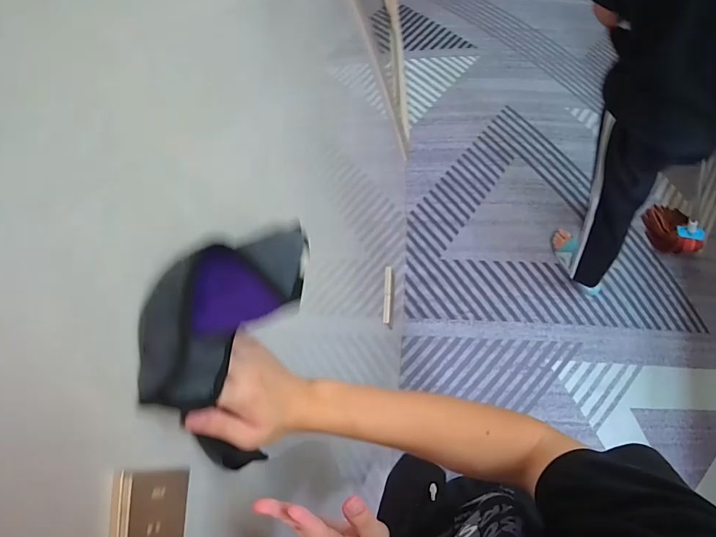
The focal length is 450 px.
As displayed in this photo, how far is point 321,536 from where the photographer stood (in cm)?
30.5

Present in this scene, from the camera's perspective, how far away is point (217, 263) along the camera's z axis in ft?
1.00

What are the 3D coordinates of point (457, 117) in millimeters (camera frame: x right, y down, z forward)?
(464, -690, 1912)

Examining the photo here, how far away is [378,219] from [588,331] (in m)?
0.94

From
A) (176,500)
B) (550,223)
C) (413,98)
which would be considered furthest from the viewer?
(413,98)

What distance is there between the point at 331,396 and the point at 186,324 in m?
0.18

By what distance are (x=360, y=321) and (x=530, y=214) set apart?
2.647ft

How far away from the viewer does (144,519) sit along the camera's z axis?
0.25 metres

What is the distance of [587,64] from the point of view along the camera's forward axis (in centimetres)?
189.0

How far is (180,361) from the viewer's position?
0.890ft

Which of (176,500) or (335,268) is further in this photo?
(335,268)

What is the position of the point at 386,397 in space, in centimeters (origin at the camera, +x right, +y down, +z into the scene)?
(2.8, 11.7, 39.9)

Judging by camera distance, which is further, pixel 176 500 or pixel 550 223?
pixel 550 223

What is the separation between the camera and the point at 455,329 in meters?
1.61

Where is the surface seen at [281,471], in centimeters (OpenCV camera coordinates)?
(-9.1, 25.1, 51.0)

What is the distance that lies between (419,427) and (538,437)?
0.378ft

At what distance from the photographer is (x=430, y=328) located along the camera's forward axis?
1631 millimetres

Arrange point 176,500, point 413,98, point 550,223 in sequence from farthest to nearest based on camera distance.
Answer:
point 413,98, point 550,223, point 176,500

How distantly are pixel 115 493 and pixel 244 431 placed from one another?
0.13 metres

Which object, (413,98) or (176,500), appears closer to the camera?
(176,500)

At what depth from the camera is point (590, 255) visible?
129.5 centimetres

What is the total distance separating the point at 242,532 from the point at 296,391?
0.19 m

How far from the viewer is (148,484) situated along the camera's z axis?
262 millimetres
